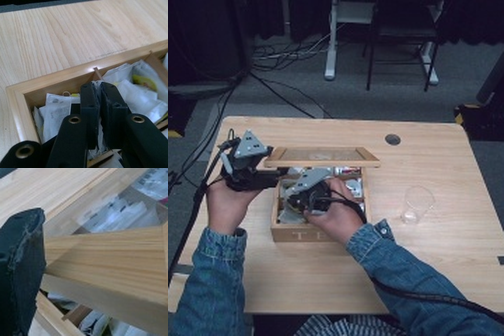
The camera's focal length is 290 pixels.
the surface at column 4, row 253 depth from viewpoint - 86 millimetres.
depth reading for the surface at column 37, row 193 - 421 millimetres.
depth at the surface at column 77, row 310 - 220 millimetres.
